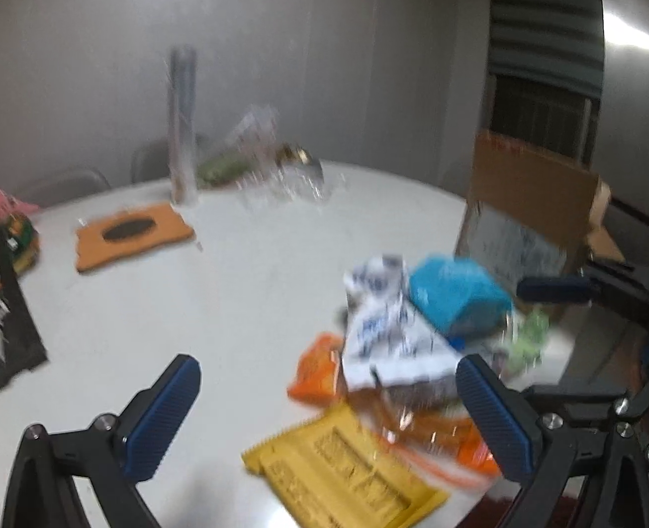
<question>What depth does the camera see the open cardboard box at (528,209) at? Tell me briefly.</question>
<answer>In camera coordinates, the open cardboard box at (528,209) has a depth of 26.6 centimetres.</answer>
<question>What depth does the camera see the yellow packet at (344,477) at? Tell me briefly.</question>
<answer>In camera coordinates, the yellow packet at (344,477) has a depth of 13.6 centimetres.</answer>
<question>What depth does the camera see the blue packet at (459,294) at? Tell me briefly.</question>
<answer>In camera coordinates, the blue packet at (459,294) has a depth of 23.1 centimetres.</answer>
<question>What depth does the camera see the orange packet at (320,373) at? Tell me briefly.</question>
<answer>In camera coordinates, the orange packet at (320,373) has a depth of 20.4 centimetres.</answer>
<question>What depth does the camera see the orange coaster at (130,235) at? Tell me briefly.</question>
<answer>In camera coordinates, the orange coaster at (130,235) has a depth of 39.0 centimetres.</answer>
<question>What depth does the camera see the spot at (185,53) at? Tell me briefly.</question>
<answer>In camera coordinates, the spot at (185,53) has a depth of 39.3 centimetres.</answer>
<question>Depth reading at the white round table at (240,298)? Tell me briefly.</question>
<answer>Measured from the camera, the white round table at (240,298) is 30.0 centimetres away.</answer>
<question>What is the range offset of the spot at (463,167) behind the spot at (136,292)? Tell me briefly.</question>
<answer>Relative to the spot at (136,292), the spot at (463,167) is further back by 87.6 centimetres.</answer>
